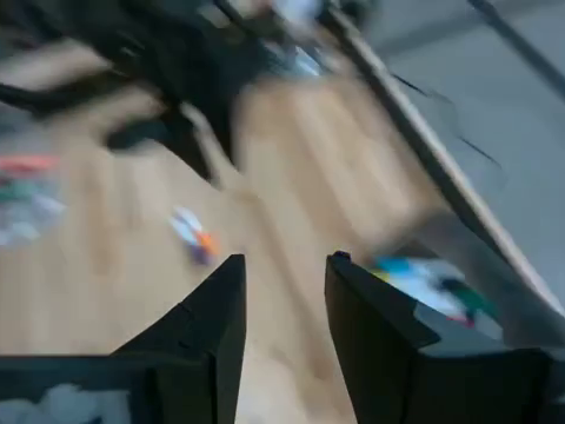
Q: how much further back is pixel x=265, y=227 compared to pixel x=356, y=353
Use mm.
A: 439
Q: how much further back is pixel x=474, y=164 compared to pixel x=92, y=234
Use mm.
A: 953
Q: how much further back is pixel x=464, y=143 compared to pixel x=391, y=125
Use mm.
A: 954
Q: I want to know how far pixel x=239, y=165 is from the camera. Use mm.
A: 573
